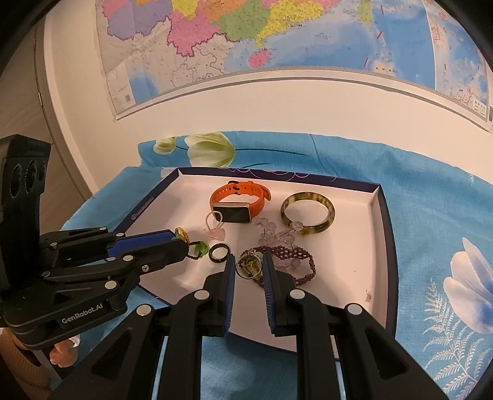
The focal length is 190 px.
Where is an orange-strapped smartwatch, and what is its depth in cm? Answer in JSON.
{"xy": [231, 211], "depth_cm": 20.5}
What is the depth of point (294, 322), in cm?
6.7
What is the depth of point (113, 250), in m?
0.117
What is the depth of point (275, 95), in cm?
25.8
